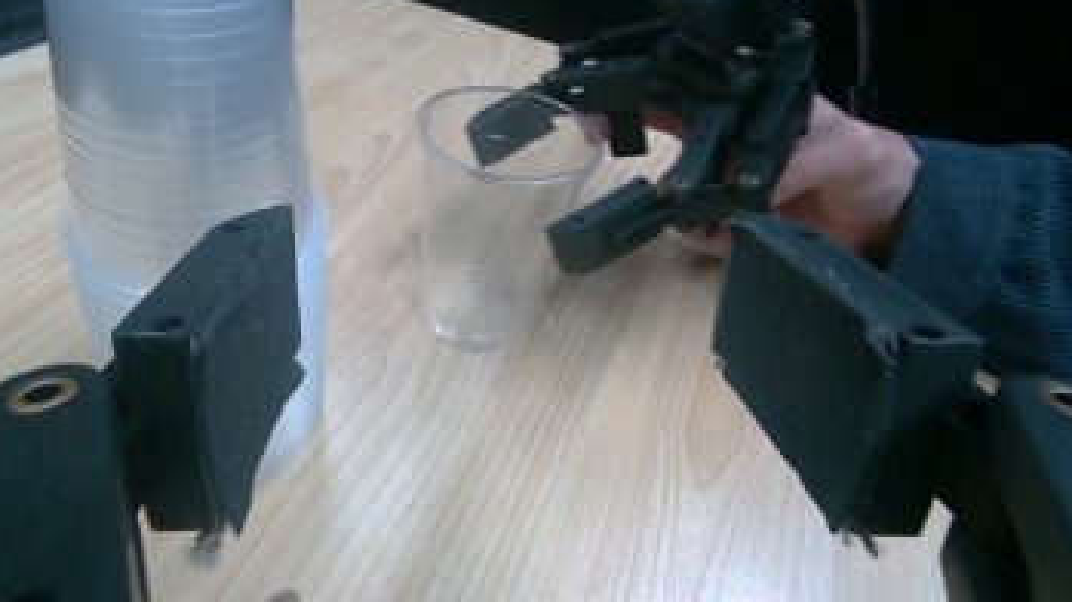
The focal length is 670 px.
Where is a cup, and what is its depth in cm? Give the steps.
Pixel: (508, 145)
Edges: (511, 90), (511, 345)
Size in pixels = 345 - 90 = 255 px
Physical size ≈ 10.8 cm
Distance from the camera = focal length · physical size / size in pixels = 670 · 10.8 / 255 = 28.4 cm
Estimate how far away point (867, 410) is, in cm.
7.2
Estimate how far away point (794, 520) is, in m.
0.24
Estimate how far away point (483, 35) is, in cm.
57.0
